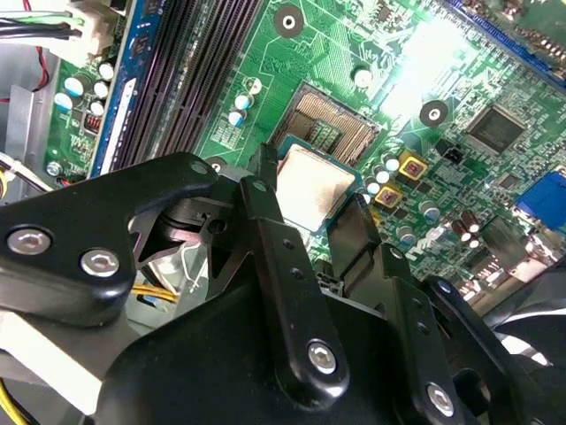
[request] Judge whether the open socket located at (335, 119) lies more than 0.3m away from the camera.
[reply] no
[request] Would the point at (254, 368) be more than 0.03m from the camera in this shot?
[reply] yes
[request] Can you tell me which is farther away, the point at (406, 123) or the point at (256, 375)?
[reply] the point at (406, 123)
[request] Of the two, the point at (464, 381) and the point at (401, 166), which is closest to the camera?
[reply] the point at (464, 381)
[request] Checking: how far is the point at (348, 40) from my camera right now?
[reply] 0.143m
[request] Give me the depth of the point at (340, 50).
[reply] 0.145m
